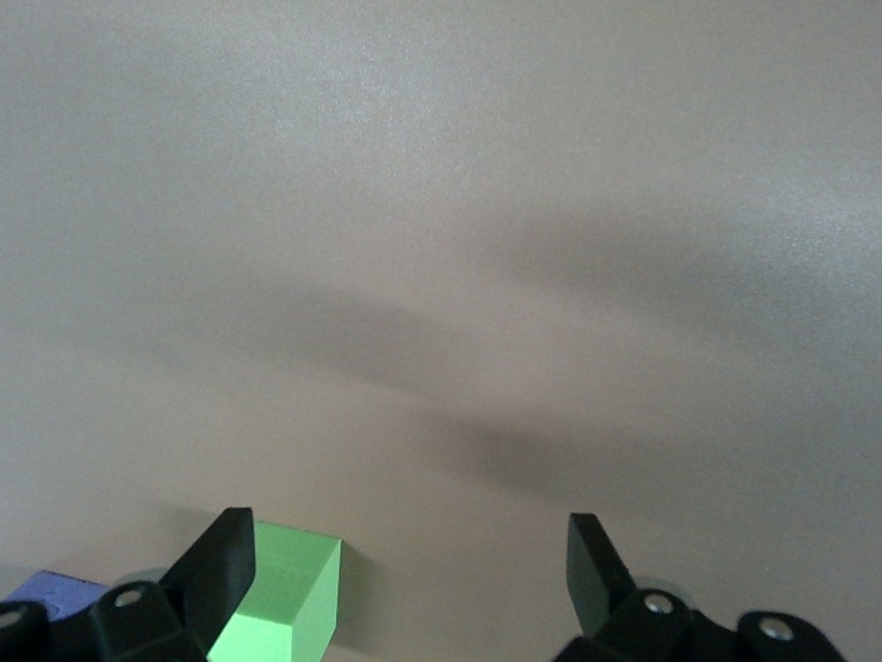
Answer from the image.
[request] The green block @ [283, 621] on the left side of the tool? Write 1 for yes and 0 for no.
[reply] 1
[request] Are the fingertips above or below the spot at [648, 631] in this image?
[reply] The fingertips appear above the spot at [648, 631] in the image.
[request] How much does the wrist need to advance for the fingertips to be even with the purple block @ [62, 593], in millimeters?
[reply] Something like 139 millimeters.
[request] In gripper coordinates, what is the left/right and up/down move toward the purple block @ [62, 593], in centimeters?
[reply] You'd move 21.5 centimeters to the left and 10.2 centimeters down.
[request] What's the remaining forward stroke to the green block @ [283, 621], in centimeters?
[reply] Approx. 5.8 centimeters.
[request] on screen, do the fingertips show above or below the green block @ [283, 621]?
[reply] The fingertips appear above the green block @ [283, 621] in the frame.
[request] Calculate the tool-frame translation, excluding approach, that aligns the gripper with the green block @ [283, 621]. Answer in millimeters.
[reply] The in-plane displacement from the gripper axis to the green block @ [283, 621] amounts to 59 millimeters to the left and 65 millimeters down.
